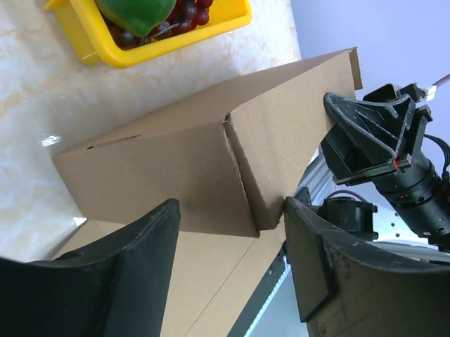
<question>Is the gripper located left or right of the yellow fruit tray at pixel [81, 21] in the camera view?</question>
<answer>right</answer>
<question>Given that the box at pixel [228, 150] won't move, must the yellow fruit tray at pixel [81, 21] go left or right to reach it?</question>
<answer>right</answer>
<question>Is the box at pixel [228, 150] a place that the yellow fruit tray at pixel [81, 21] reaches by moving closer to the camera or farther from the camera?</question>
<answer>closer</answer>
